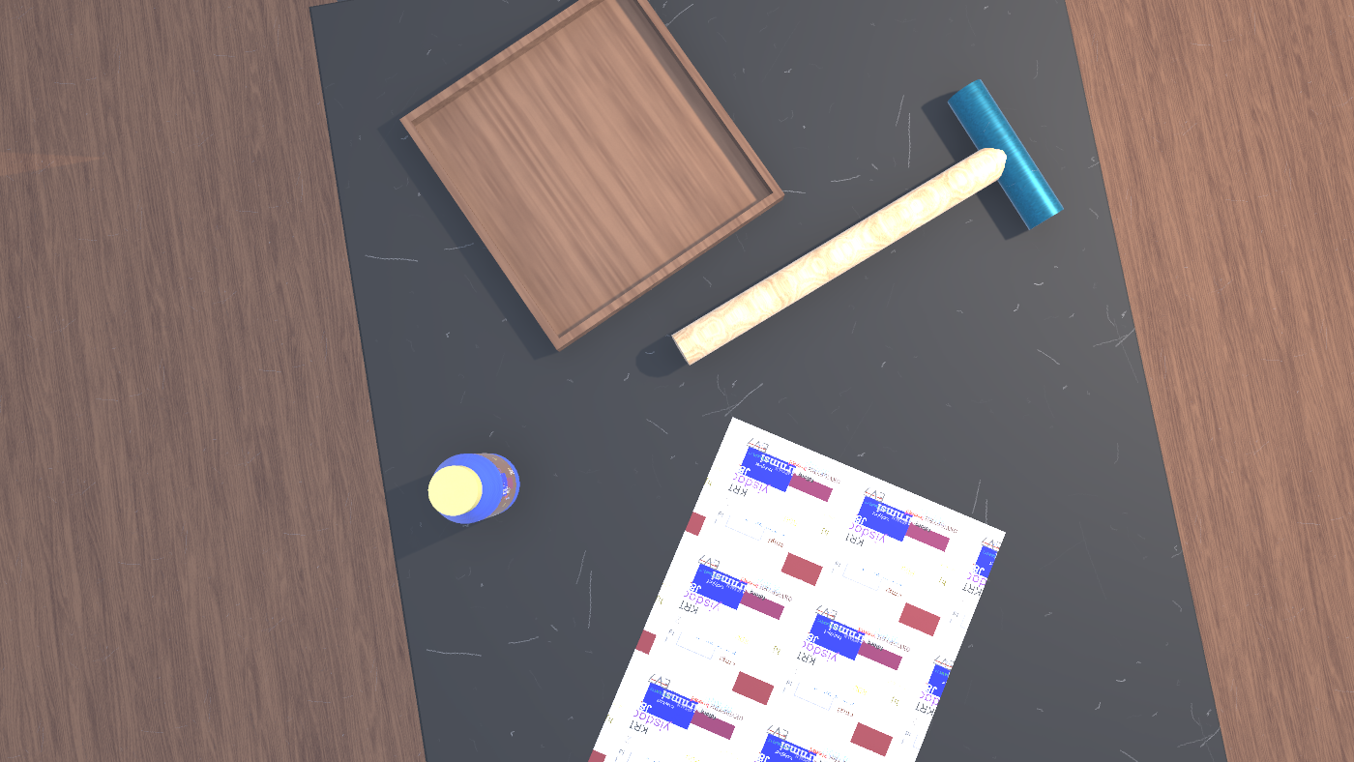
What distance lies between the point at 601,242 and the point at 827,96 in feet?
0.650

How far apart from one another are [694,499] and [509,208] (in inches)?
9.82

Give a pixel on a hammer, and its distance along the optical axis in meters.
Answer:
[891,223], 0.678 meters

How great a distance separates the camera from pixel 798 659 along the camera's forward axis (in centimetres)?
68.1

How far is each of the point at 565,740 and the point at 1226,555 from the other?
1.065m

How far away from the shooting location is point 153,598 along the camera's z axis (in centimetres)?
133.5

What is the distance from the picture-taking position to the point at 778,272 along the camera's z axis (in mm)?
683

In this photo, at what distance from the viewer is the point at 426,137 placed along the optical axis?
27.80 inches

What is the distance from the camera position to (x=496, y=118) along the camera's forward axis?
0.707 meters

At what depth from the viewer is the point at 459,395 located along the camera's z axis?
0.696 meters

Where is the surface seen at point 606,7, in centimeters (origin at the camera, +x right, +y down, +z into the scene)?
(-5.2, -27.5, 71.3)

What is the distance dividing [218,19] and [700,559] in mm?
1174

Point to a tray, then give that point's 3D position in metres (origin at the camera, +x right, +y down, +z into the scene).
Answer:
[592,161], at (-0.062, -0.159, 0.705)

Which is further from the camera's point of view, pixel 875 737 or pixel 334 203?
pixel 334 203

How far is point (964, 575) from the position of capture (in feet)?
2.248

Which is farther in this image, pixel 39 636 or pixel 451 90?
pixel 39 636

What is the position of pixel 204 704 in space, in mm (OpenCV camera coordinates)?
(-647, 443, 1325)

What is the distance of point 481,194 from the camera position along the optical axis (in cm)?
70.3
